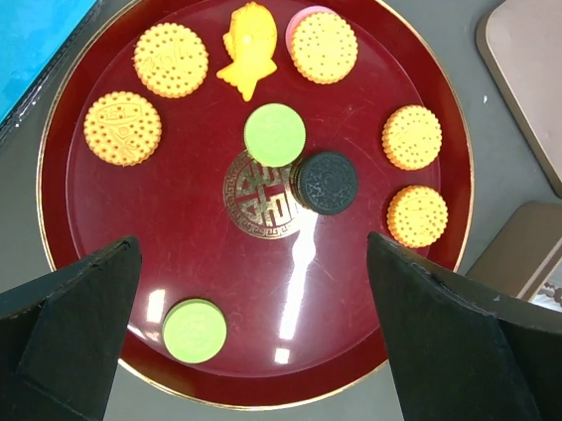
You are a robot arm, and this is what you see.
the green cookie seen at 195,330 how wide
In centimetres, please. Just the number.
4.5

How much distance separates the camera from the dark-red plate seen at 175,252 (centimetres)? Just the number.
27.2

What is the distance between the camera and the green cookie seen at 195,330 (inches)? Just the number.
10.6

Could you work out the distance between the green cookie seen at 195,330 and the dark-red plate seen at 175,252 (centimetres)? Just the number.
5.5

